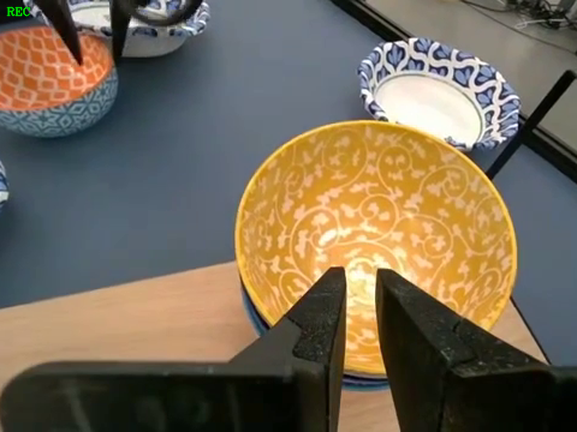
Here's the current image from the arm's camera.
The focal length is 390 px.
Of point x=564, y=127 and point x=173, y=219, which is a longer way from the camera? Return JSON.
{"result": "point x=564, y=127"}

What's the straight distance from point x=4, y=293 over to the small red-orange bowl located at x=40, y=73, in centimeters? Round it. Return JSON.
{"result_cm": 23}

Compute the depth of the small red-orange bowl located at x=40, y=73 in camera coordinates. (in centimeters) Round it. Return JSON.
{"result_cm": 41}

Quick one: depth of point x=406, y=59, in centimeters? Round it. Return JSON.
{"result_cm": 46}

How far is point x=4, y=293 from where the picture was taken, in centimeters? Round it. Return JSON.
{"result_cm": 30}

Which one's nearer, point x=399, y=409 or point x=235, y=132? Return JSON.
{"result": "point x=399, y=409"}

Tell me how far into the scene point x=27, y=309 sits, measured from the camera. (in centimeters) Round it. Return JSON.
{"result_cm": 24}

